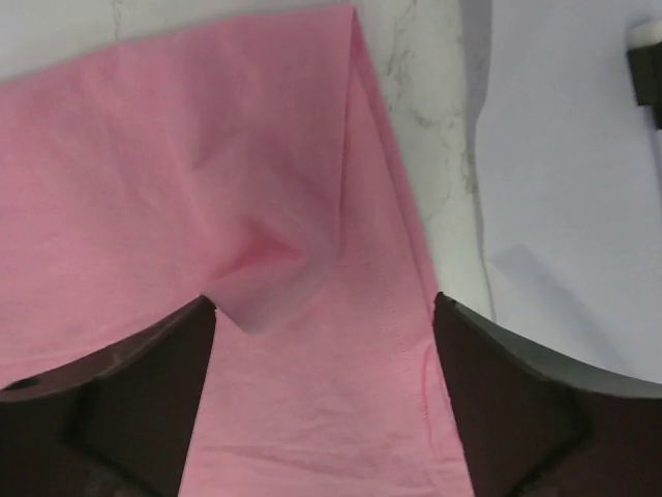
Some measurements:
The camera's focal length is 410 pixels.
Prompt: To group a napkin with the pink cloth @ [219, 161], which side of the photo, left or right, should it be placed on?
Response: left

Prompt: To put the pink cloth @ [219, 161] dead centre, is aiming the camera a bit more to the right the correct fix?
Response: no

